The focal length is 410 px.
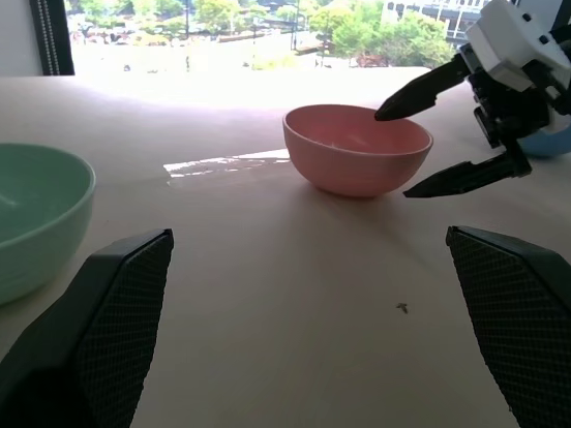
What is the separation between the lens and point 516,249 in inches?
3.12

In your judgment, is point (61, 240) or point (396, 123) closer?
point (61, 240)

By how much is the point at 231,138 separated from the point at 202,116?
0.08 metres

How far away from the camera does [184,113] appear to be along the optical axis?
49.5 centimetres

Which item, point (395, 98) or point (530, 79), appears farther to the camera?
point (395, 98)

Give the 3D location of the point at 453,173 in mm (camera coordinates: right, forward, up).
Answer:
(118, 289, 29)

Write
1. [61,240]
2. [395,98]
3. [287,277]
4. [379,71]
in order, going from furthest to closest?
1. [379,71]
2. [395,98]
3. [287,277]
4. [61,240]

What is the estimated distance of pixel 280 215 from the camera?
1.027ft

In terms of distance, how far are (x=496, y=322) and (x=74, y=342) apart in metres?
0.08

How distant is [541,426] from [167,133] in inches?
16.48

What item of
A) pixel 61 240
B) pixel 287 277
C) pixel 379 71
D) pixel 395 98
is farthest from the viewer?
pixel 379 71

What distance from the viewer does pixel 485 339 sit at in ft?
0.29

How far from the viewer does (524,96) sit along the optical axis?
0.848 ft

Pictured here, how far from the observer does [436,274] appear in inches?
10.41

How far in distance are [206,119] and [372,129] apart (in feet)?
0.68

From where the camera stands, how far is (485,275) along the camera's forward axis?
8.7 centimetres

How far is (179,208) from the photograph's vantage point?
1.013 feet

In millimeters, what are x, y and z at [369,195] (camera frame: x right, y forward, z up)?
(67, 330, 15)

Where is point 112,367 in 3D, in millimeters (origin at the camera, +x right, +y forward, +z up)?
(-29, 68, -25)

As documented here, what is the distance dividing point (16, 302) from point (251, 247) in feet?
0.45

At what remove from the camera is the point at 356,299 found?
0.782ft

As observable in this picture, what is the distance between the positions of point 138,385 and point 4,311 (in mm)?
171

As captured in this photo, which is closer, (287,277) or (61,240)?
(61,240)
